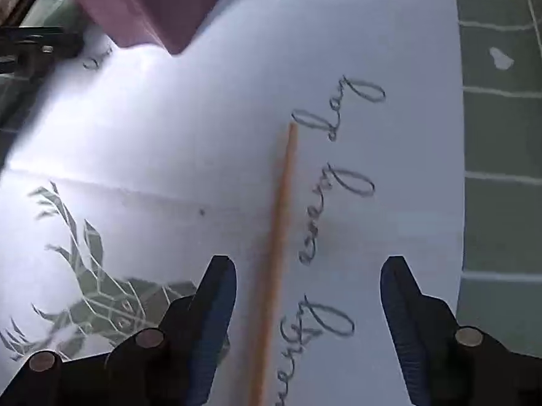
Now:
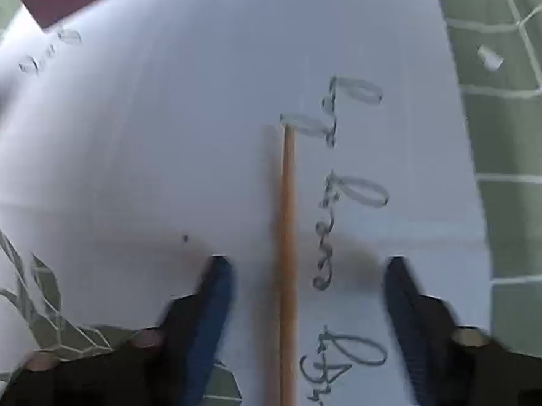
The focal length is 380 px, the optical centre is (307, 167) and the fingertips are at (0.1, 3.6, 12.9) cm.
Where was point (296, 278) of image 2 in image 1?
[285, 252]
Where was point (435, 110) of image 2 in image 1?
[435, 109]
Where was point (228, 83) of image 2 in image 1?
[250, 83]
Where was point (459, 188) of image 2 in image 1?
[448, 184]
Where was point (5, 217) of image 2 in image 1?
[65, 189]
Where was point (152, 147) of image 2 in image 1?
[183, 136]
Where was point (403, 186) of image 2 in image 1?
[393, 179]
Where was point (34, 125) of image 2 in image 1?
[90, 114]
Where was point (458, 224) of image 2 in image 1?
[442, 217]
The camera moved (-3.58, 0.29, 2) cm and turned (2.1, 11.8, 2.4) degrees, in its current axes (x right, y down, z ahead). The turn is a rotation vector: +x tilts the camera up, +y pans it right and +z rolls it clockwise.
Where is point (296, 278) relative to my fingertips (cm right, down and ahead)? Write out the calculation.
In image 1: (285, 252)
Lens distortion: small
Corrected for the turn = (285, 252) rotated by (-2.1, -11.8, -2.4) degrees = (208, 272)
Parallax in x = 208 - 296 = -88 px
Pixels from centre = 208 - 307 = -99 px
Depth = (focal length * move right - pixels from centre * move ahead) / parallax = (380 * (-3.58) - (-99) * 2) / (-88) = (-1360.4 - (-198)) / (-88) = -1162.4 / (-88) = 13.2 cm
Right of the camera = (x - centre x) * depth / focal length = (296 - 307) * 13.2 / 380 = -0.4 cm
Down from the camera = (y - centre y) * depth / focal length = (278 - 167) * 13.2 / 380 = 3.9 cm
From the fingertips = (right, down, depth) - fingertips = (-0.4, 3.9, 13.2) - (0.1, 3.6, 12.9) = (-0.5, 0.3, 0.3) cm
Between the fingers? yes
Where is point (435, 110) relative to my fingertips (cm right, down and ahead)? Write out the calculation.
In image 1: (435, 109)
Lens distortion: small
Corrected for the turn = (435, 109) rotated by (-2.1, -11.8, -2.4) degrees = (350, 122)
Parallax in x = 350 - 435 = -85 px
Pixels from centre = 350 - 307 = 43 px
Depth = (focal length * move right - pixels from centre * move ahead) / parallax = (380 * (-3.58) - 43 * 2) / (-85) = (-1360.4 - 86) / (-85) = -1446.4 / (-85) = 17.0 cm
Right of the camera ≈ 6.1 cm
Down from the camera ≈ -2.7 cm
From the fingertips = (right, down, depth) - fingertips = (6.1, -2.7, 17.0) - (0.1, 3.6, 12.9) = (6.0, -6.3, 4.1) cm
Between the fingers? no
